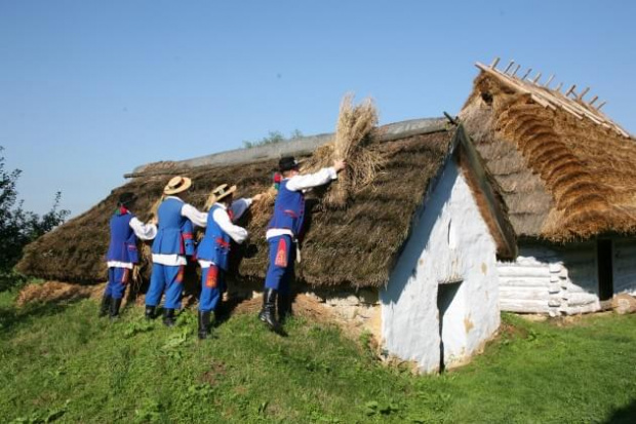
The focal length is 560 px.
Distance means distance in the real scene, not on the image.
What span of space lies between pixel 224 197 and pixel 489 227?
4544mm

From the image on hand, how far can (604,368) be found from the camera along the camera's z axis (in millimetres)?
7848

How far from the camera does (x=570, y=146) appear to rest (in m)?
11.8

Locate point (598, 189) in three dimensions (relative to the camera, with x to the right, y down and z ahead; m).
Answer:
(5.34, -0.43, 10.73)

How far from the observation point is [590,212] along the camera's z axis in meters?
10.4

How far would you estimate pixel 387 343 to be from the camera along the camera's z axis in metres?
6.77

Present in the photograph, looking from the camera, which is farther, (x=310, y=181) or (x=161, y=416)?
(x=310, y=181)

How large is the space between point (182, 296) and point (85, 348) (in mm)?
1466

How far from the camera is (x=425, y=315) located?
7.54m

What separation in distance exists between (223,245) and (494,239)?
15.8 feet

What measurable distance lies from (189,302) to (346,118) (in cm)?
338

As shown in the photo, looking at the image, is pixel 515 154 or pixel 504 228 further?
pixel 515 154

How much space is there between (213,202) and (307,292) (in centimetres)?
164

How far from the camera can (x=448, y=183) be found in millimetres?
8227

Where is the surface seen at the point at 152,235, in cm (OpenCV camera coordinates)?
(-229, 33, 780)

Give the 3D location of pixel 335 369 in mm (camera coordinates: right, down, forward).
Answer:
(195, 1707, 6133)

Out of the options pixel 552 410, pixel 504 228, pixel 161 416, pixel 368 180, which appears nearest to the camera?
pixel 161 416

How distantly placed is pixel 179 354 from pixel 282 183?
228cm

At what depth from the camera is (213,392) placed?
5496 mm

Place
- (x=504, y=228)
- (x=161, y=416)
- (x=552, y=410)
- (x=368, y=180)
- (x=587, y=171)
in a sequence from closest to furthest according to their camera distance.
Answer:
(x=161, y=416)
(x=552, y=410)
(x=368, y=180)
(x=504, y=228)
(x=587, y=171)

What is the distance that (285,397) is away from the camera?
5.45 metres

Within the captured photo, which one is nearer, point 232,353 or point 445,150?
point 232,353

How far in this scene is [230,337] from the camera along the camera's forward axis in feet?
21.1
